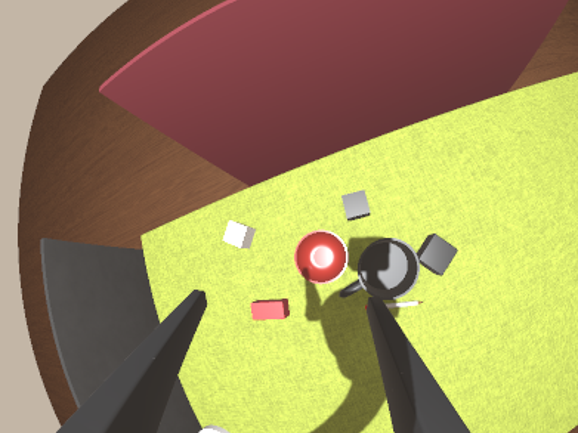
The bowl @ [321, 256] closer than the point at [203, 70]? yes
Let me check the distance from the cube @ [355, 206] to the bowl @ [321, 256]. In inches, please. Leave out the unit. 3.8
How far into the scene is the mug @ [386, 269], counting from the camera, in inches? Leave out the unit. 14.9
Of the cube @ [355, 206] and the point at [182, 84], which has the smaller depth? cube @ [355, 206]
Estimate depth: the pen @ [401, 305]. In inches, please. Leave out the unit. 14.2
Work out how far the mug @ [386, 269] is from the block @ [269, 309]. In inches, please. Leave out the unit. 7.5
need distance the point at [203, 70] to the pen @ [401, 305]
In inches, please. Leave out the unit. 26.2
